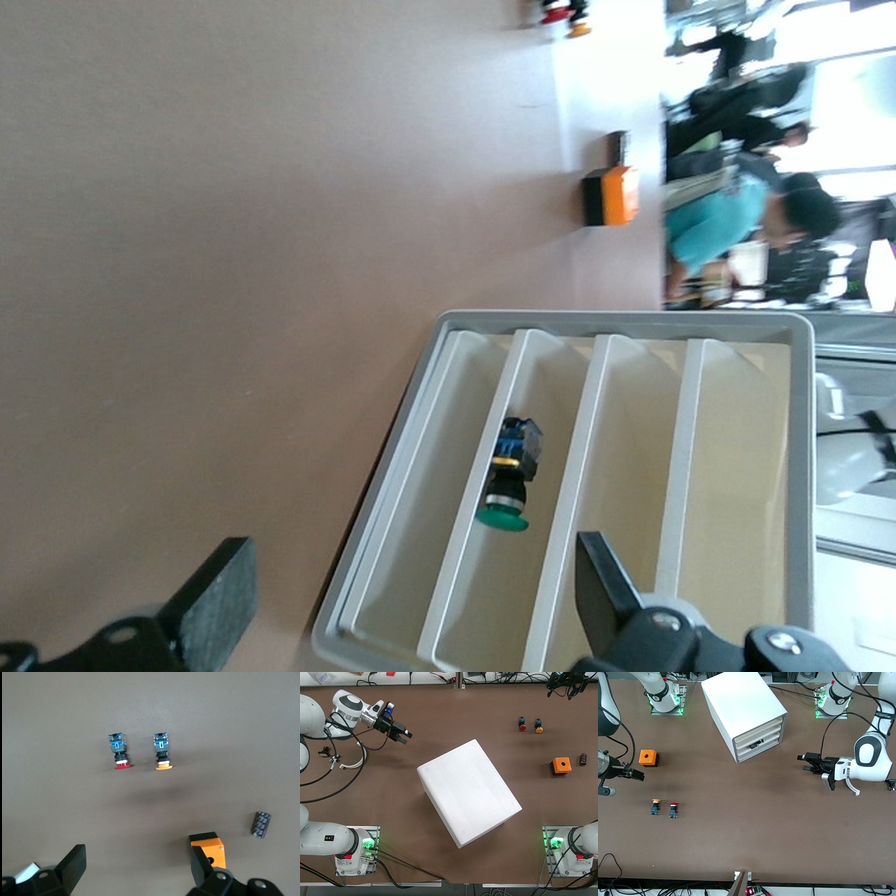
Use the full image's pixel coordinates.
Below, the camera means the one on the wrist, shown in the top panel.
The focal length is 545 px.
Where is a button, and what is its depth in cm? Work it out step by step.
Position in the image: (508, 477)
Opposite edges: (500, 529), (520, 417)
Apparent size = sqrt((520 - 500)^2 + (529 - 417)^2) = 114 px
Physical size ≈ 8.0 cm
Depth = focal length * physical size / apparent size = 545 * 8.0 / 114 = 38.2 cm
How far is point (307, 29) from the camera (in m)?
0.339
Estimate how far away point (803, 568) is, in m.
0.280
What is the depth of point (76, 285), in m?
0.233
